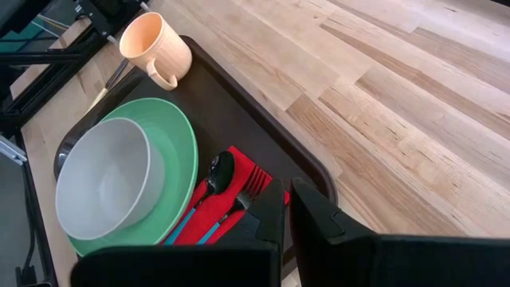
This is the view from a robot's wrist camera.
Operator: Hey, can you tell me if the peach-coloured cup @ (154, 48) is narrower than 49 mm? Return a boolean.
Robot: False
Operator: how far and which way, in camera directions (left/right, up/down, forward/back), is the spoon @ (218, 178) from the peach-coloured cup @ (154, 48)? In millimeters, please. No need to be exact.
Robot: 103 mm to the right, 189 mm down, 43 mm back.
